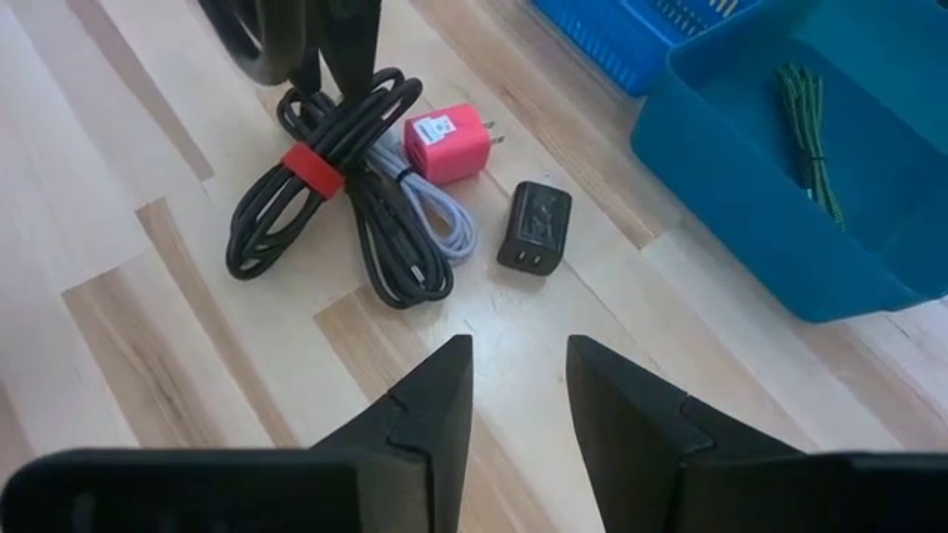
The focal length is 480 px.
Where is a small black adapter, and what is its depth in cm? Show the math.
Location: (536, 225)
Edges: (526, 271), (548, 185)
Apparent size = sqrt((548 - 526)^2 + (271 - 185)^2) = 89 px
True size ≈ 4.8 cm
Depth = focal length * true size / apparent size = 480 * 4.8 / 89 = 25.9 cm
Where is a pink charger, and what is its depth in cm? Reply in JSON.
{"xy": [449, 144], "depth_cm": 26.0}
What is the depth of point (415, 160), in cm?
27.3
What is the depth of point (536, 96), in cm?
33.1
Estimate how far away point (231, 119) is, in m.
0.281
